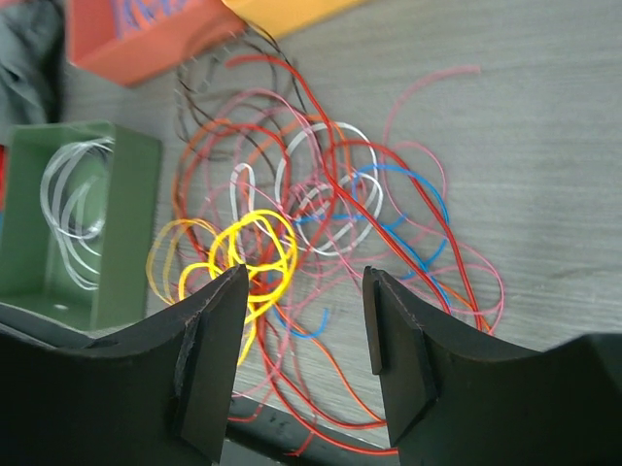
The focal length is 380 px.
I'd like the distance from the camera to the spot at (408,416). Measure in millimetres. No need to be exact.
88 millimetres from the camera.
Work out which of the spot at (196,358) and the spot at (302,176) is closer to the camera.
The spot at (196,358), I think.
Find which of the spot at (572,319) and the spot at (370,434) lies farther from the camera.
The spot at (370,434) is the farther one.
